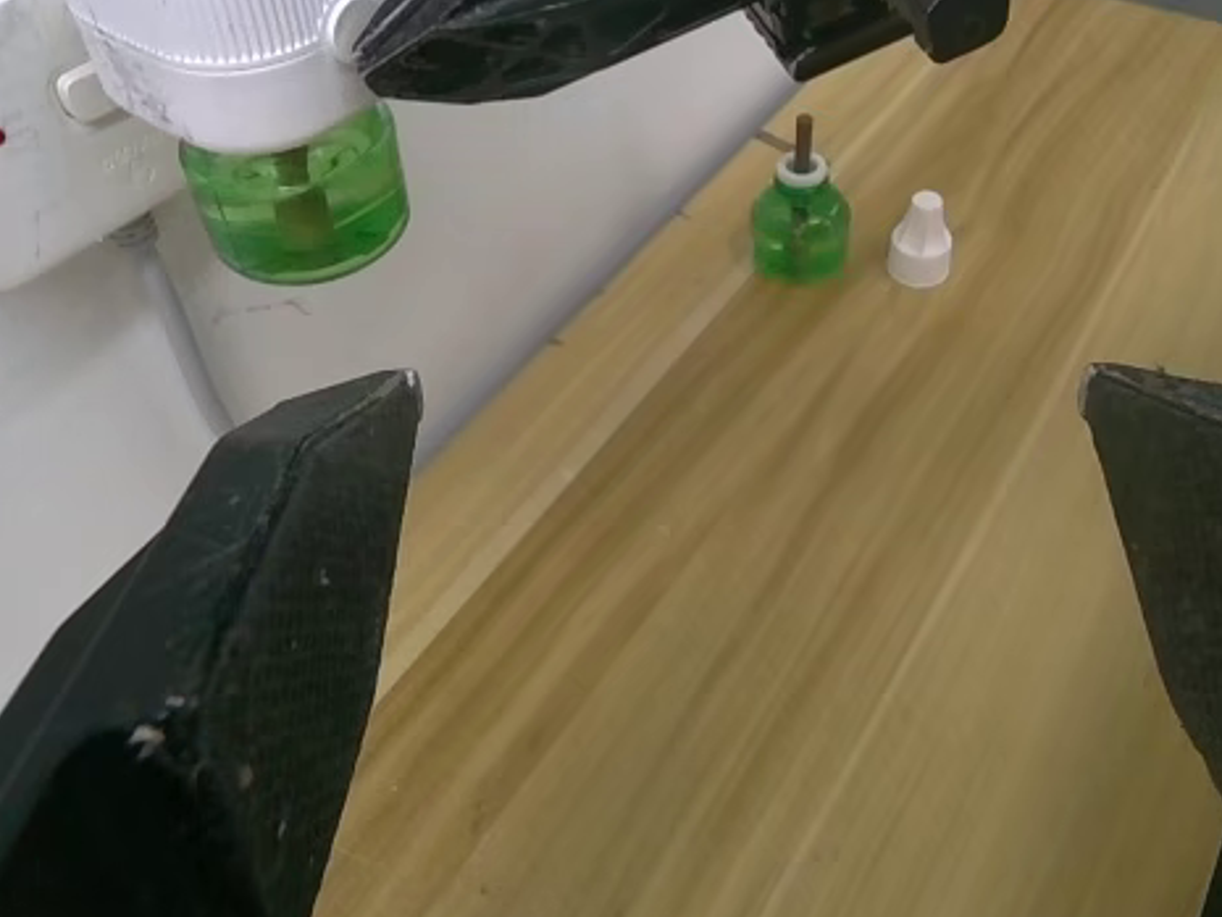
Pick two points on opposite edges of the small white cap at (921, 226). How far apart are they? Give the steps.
Real size: about 4.1 cm
Edge pixels: (921, 193), (921, 287)
Size in the image = 287 - 193 = 94 px
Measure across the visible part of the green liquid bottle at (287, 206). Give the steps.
Real size: about 3.8 cm
Edge pixels: (207, 223), (403, 183)
Size in the image = sqrt((403 - 207)^2 + (223 - 183)^2) = 200 px
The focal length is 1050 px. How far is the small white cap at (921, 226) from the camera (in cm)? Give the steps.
Depth = focal length * real size / size in the image = 1050 * 4.1 / 94 = 45.8 cm
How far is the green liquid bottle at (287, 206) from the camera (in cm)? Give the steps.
Depth = focal length * real size / size in the image = 1050 * 3.8 / 200 = 19.9 cm
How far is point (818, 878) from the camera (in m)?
0.30
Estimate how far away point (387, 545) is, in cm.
9.1
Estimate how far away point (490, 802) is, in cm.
32.5
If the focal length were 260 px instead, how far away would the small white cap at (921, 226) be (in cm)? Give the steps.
Depth = focal length * real size / size in the image = 260 * 4.1 / 94 = 11.3 cm
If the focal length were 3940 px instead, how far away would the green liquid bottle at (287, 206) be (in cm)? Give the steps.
Depth = focal length * real size / size in the image = 3940 * 3.8 / 200 = 74.9 cm
